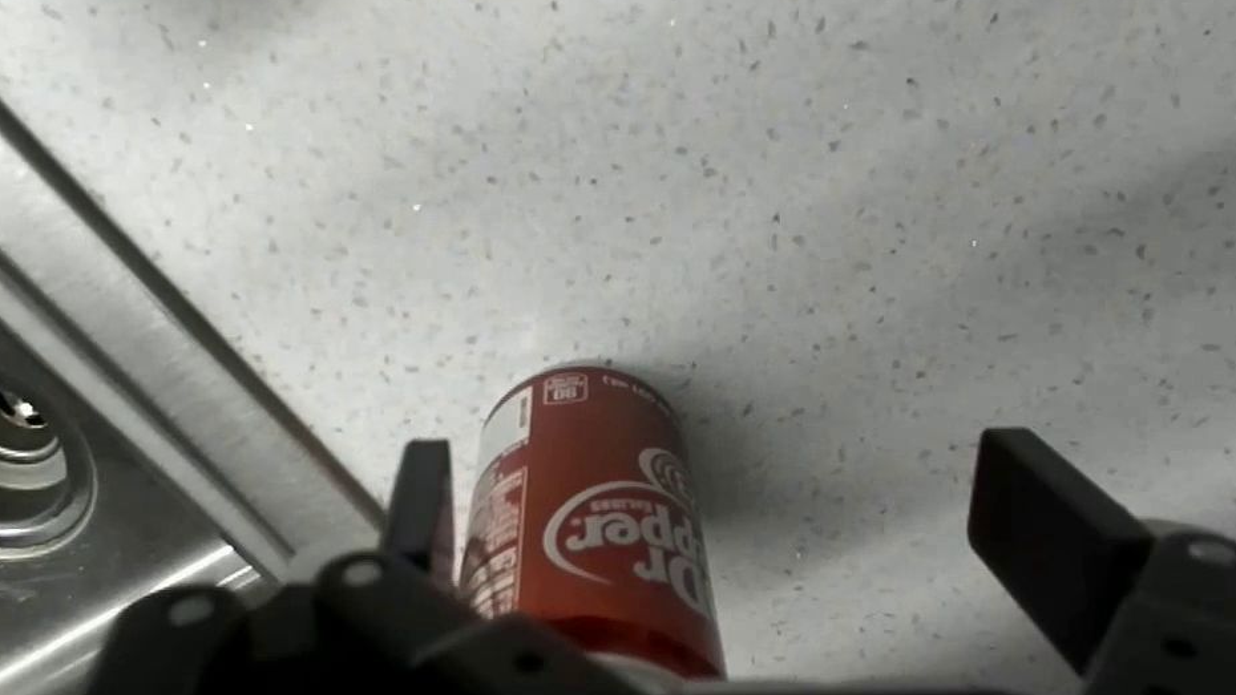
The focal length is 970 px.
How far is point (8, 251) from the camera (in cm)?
24.9
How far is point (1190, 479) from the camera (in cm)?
27.2
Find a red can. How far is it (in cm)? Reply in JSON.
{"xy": [590, 509], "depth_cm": 20.3}
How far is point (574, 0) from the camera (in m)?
0.214
